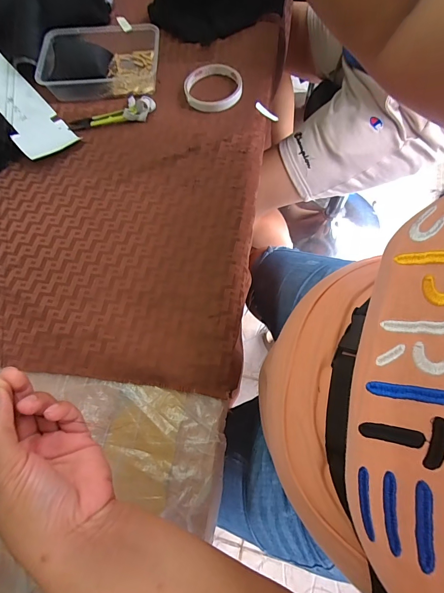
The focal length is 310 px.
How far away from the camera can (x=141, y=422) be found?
0.318 meters

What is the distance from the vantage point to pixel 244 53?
0.500 meters

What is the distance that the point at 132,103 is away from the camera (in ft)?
1.534

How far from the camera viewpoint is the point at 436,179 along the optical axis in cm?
116.8

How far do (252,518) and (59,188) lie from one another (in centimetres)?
49.2

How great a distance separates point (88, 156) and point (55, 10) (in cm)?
29.0

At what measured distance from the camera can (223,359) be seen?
32.8cm

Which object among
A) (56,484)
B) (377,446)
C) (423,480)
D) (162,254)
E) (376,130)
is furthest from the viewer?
(376,130)

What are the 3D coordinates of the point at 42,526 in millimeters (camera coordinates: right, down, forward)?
(-99, 128, 176)

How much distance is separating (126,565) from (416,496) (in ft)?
0.536

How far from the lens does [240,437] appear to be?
42.6 cm

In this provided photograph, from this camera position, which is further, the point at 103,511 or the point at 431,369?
the point at 103,511

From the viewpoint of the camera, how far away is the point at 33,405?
20.7 centimetres

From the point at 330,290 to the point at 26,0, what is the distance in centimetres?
61.1

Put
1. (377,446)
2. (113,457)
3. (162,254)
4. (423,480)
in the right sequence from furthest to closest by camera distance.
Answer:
(162,254) > (113,457) > (377,446) > (423,480)

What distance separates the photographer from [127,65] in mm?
513

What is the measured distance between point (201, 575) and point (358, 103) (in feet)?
2.301

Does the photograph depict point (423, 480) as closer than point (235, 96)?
Yes

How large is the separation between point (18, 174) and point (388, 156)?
0.608 meters

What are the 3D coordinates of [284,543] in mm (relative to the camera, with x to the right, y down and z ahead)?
(75, 296, 371)

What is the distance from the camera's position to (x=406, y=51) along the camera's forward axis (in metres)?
0.244

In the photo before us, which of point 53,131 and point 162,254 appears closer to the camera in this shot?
point 162,254

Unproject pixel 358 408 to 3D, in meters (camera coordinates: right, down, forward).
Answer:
(0.080, 0.066, 0.181)
